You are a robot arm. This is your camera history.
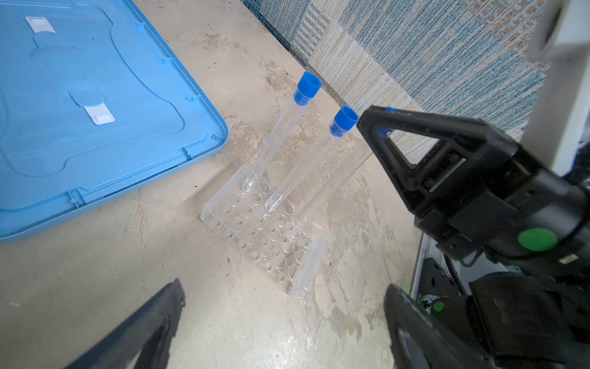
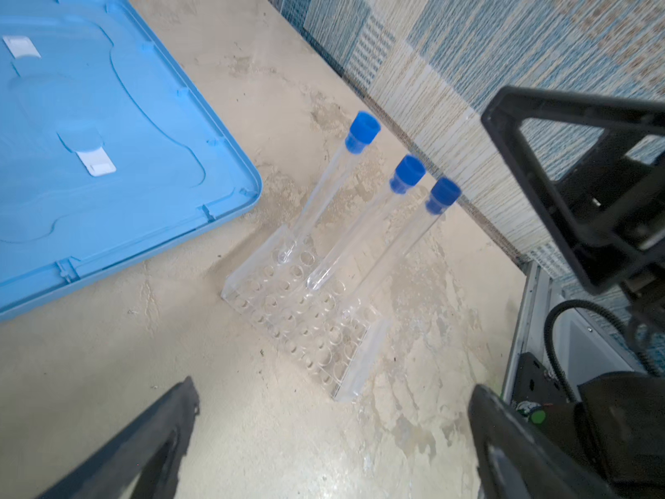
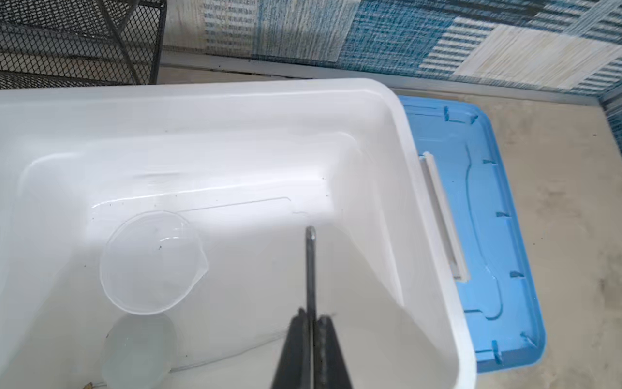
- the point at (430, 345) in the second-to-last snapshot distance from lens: 32.1 centimeters
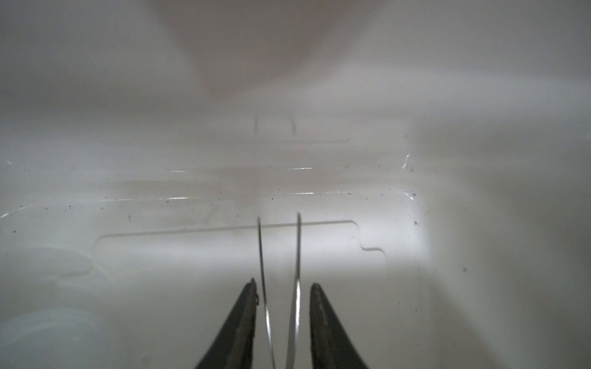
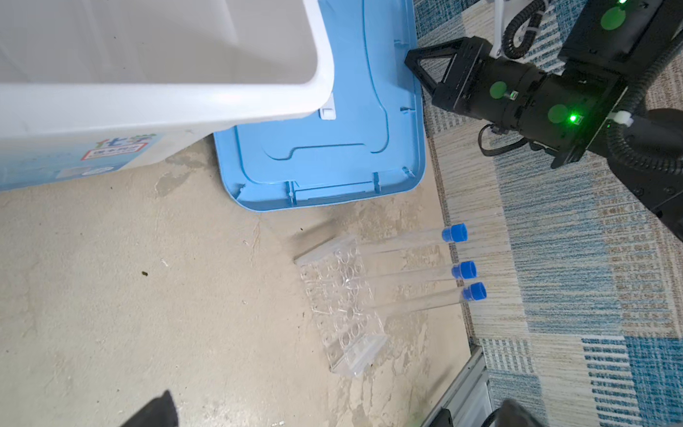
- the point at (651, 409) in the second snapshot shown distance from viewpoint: 21.8 centimeters
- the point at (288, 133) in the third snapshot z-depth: 31.0 centimeters
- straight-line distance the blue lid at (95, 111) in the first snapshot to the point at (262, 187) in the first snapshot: 20.6 centimeters
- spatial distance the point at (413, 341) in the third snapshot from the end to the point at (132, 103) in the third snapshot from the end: 27.2 centimeters
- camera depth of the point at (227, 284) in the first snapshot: 21.4 centimeters
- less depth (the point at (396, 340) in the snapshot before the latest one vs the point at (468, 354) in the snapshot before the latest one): the point at (468, 354) in the snapshot before the latest one
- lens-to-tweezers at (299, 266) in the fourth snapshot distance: 14.3 centimeters
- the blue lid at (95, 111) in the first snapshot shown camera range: 23.1 centimeters
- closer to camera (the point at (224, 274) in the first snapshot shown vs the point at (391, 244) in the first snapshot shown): the point at (224, 274) in the first snapshot shown
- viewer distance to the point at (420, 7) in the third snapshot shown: 40.2 centimeters
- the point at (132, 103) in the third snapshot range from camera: 22.8 centimeters
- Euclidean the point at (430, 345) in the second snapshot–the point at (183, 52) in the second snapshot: 46.4 centimeters
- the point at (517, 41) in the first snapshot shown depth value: 33.4 centimeters
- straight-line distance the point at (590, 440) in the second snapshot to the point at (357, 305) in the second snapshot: 21.7 centimeters
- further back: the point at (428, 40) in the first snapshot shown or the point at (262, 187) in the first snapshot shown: the point at (428, 40) in the first snapshot shown
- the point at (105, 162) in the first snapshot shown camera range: 21.2 centimeters
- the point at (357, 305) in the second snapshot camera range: 29.9 centimeters
